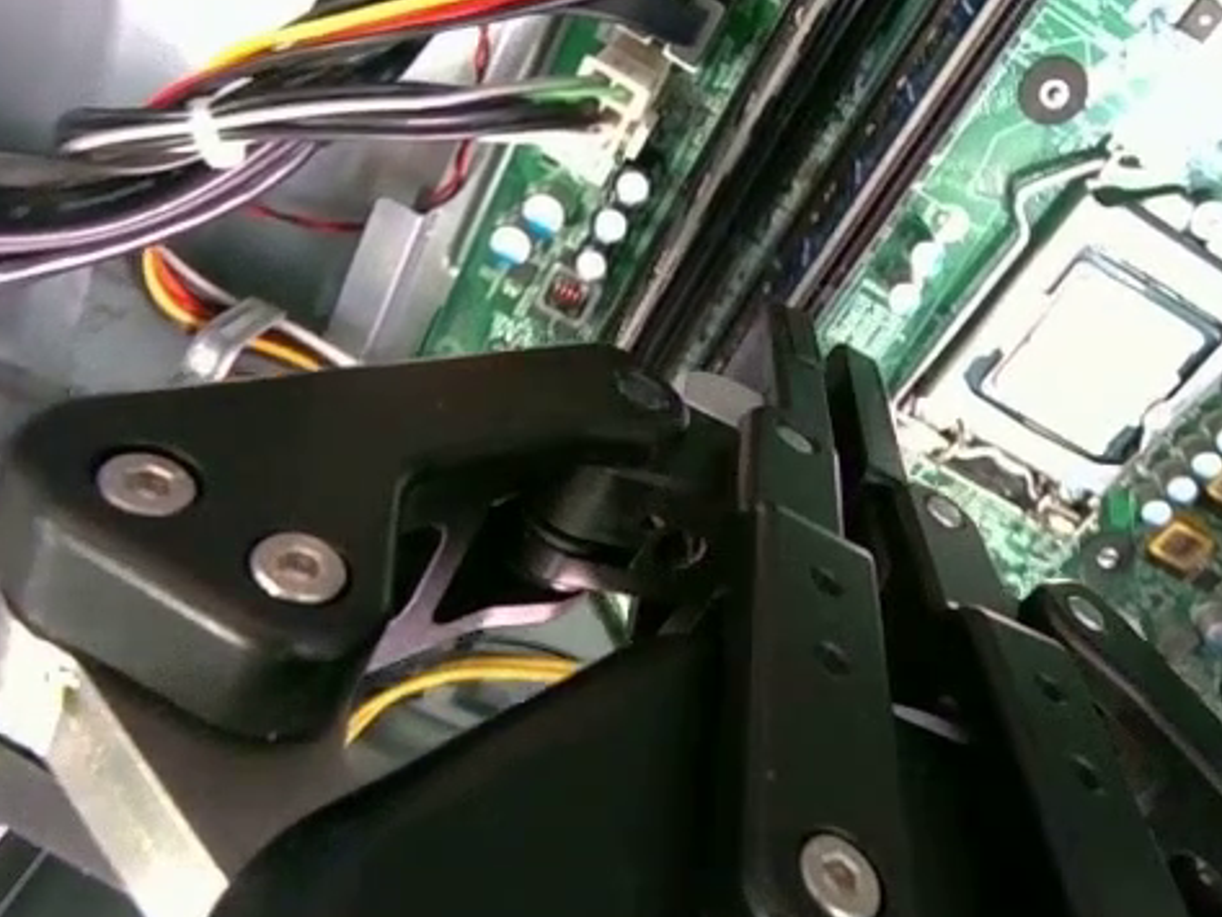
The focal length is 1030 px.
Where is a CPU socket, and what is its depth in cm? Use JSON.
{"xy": [1088, 344], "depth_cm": 20.1}
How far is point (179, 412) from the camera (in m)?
0.081
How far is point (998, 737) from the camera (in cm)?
8.8
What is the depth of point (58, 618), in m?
0.071
